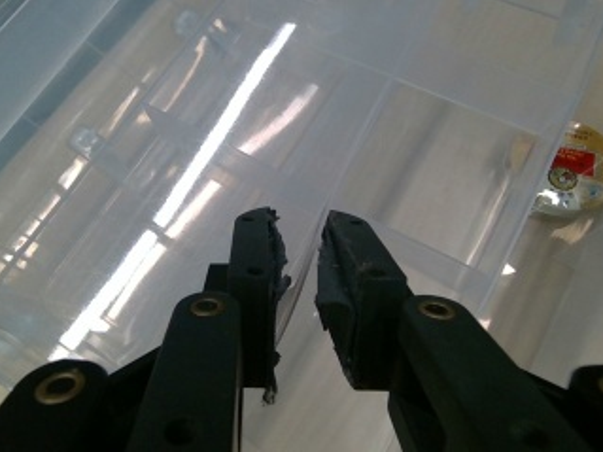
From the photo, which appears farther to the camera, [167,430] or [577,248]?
[577,248]

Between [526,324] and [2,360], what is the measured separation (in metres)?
0.364

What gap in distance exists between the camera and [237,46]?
13.97 inches

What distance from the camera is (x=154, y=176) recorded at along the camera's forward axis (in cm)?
31.7

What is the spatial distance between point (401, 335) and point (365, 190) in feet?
0.822

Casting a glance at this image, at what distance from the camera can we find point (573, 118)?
1.117 ft

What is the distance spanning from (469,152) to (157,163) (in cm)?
24.6

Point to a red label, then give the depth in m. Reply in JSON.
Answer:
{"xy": [573, 173], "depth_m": 0.293}

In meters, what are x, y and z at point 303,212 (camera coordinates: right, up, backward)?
(0.001, 0.010, -0.309)

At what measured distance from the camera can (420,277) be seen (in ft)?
0.971

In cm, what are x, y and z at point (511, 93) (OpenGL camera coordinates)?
(16.9, 10.8, -34.8)

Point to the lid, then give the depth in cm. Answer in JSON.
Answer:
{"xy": [148, 188], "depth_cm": 31.4}

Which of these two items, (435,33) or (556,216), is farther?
(435,33)

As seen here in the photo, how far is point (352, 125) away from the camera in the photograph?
13.19 inches

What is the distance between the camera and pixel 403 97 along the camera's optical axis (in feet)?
1.139

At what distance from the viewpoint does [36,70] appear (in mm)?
337

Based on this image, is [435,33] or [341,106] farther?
[435,33]

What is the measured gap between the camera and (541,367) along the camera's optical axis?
27.7 cm

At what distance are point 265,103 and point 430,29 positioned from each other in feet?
0.538
